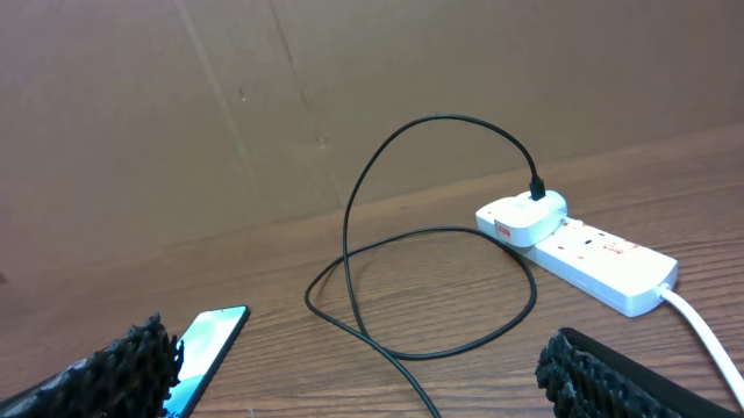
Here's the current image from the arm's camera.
Prompt: The phone located at (213, 331) - right of the hand or not? (Y/N)
Response: N

Prompt: If the gripper moves 64 centimetres in the direction it points, is it still short of the phone located at (213, 331), or not? (Y/N)
Response: N

